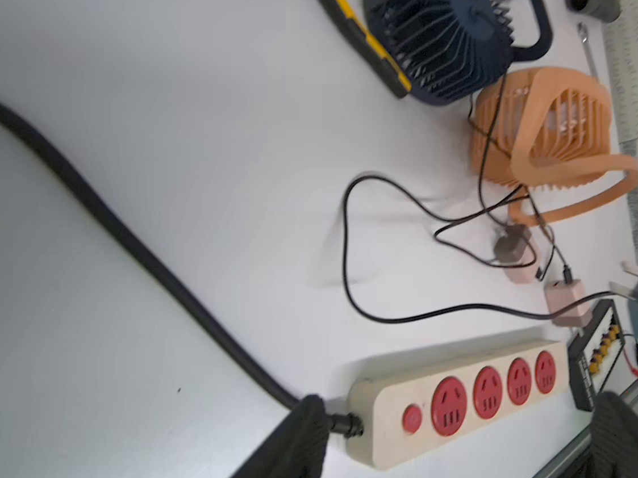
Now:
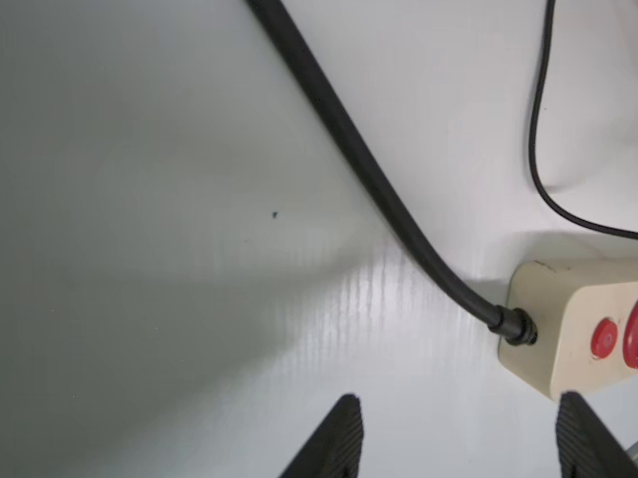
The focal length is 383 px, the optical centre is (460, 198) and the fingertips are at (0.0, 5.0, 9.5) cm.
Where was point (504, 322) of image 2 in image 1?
[337, 423]
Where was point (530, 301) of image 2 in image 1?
[358, 406]
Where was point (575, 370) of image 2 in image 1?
[392, 445]
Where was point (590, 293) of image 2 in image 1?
[393, 390]
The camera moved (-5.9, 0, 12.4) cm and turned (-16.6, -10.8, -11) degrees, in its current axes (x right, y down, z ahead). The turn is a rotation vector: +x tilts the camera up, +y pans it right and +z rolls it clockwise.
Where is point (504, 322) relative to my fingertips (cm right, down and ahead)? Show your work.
In image 1: (337, 423)
Lens distortion: small
With the camera's turn undone = (337, 423) rotated by (16.6, 10.8, 11) degrees = (397, 270)
Disparity in x = 397 - 504 = -107 px
Pixels from centre = 397 - 460 = -63 px
Depth = (focal length * move right - pixels from centre * move ahead) / disparity = (383 * (-5.9) - (-63) * 12.4) / (-107) = (-2259.7 - (-781.2)) / (-107) = -1478.5 / (-107) = 13.8 cm
Right of the camera ~ 1.6 cm
Down from the camera ~ 4.2 cm
Offset = (right, down, depth) - fingertips = (1.6, 4.2, 13.8) - (0.0, 5.0, 9.5) = (1.6, -0.8, 4.3) cm
If I closed now, would that point be between the fingertips? no
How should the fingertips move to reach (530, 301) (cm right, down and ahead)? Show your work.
In image 1: (358, 406)
Lens distortion: small
With the camera's turn undone = (358, 406) rotated by (16.6, 10.8, 11) degrees = (416, 261)
Disparity in x = 416 - 530 = -114 px
Pixels from centre = 416 - 460 = -44 px
Depth = (focal length * move right - pixels from centre * move ahead) / disparity = (383 * (-5.9) - (-44) * 12.4) / (-114) = (-2259.7 - (-545.6)) / (-114) = -1714.1 / (-114) = 15.0 cm
Right of the camera ~ 2.8 cm
Down from the camera ~ 3.8 cm
Offset = (right, down, depth) - fingertips = (2.8, 3.8, 15.0) - (0.0, 5.0, 9.5) = (2.8, -1.2, 5.5) cm
If I closed now, would that point be between the fingertips? no
